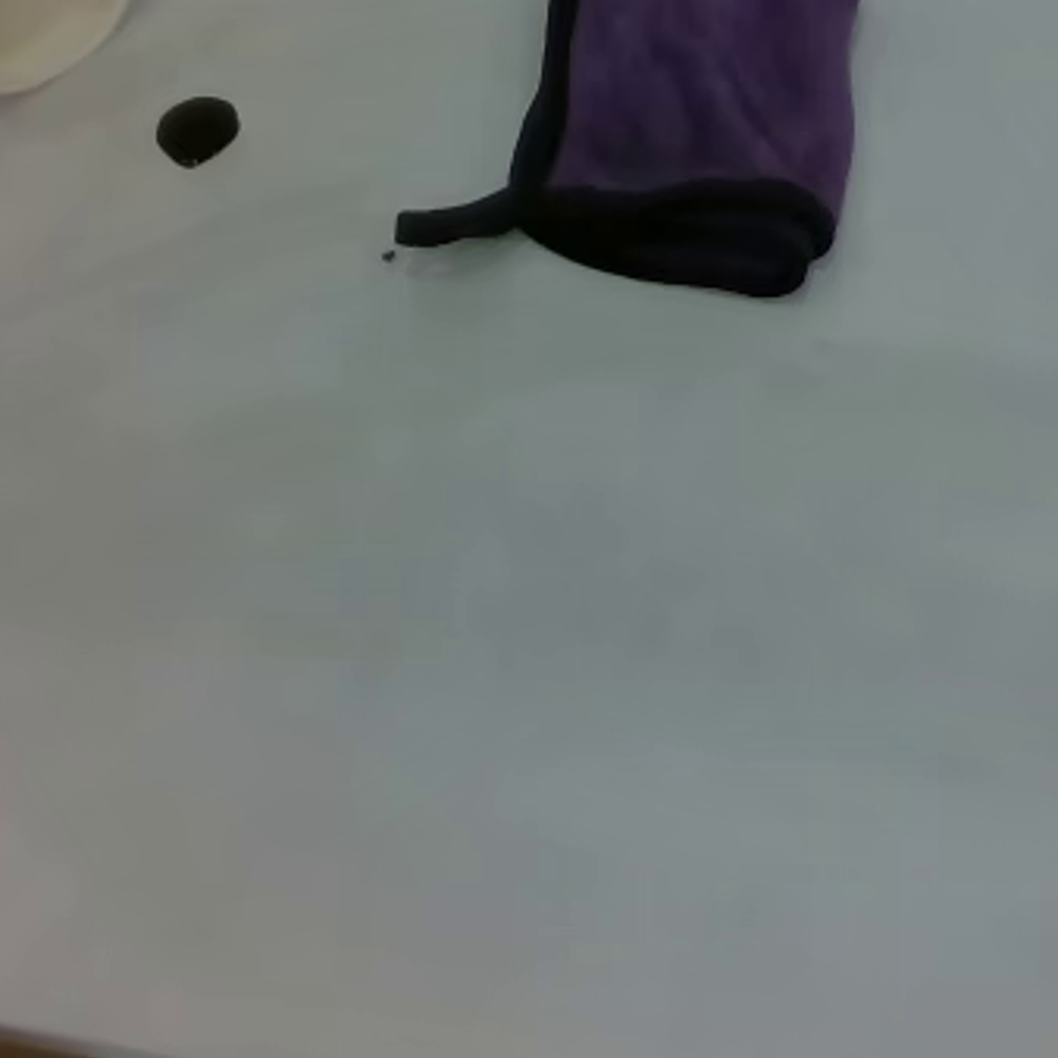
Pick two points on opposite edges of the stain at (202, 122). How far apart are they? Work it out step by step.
Physical span ≈ 2.5 cm
Edges: (169, 156), (224, 101)
Apparent span = sqrt((224 - 169)^2 + (156 - 101)^2) = 78 px
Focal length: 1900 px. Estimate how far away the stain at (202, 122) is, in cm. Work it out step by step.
Depth = focal length * physical span / apparent span = 1900 * 2.5 / 78 = 60.9 cm
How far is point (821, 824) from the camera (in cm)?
48.5
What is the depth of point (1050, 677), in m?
0.50
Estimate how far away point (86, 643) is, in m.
0.52
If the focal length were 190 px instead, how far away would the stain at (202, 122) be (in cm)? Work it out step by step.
Depth = focal length * physical span / apparent span = 190 * 2.5 / 78 = 6.1 cm
